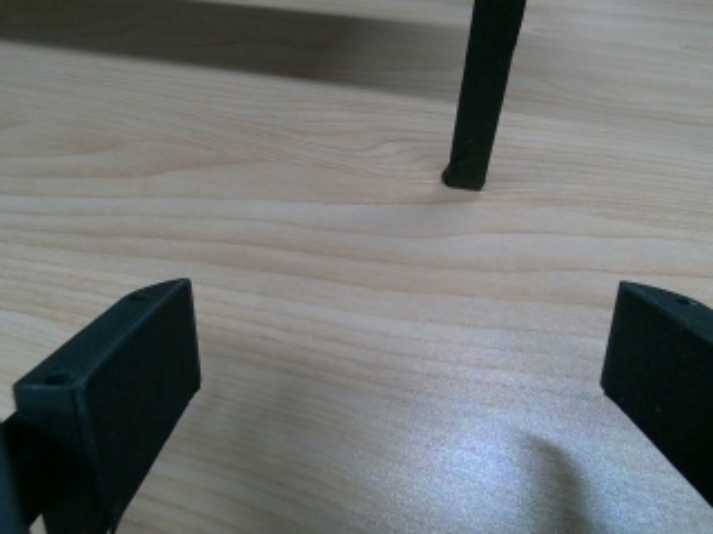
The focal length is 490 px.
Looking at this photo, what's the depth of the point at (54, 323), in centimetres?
Maybe 12.1 centimetres.
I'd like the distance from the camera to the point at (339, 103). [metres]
That's 0.193 metres.
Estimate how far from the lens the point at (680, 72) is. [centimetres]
I'd say 20.7 centimetres.
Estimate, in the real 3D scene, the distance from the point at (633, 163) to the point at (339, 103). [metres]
Best guess: 0.109 metres.
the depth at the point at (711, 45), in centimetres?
22.4 centimetres from the camera.
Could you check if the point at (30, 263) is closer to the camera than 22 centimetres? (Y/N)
Y
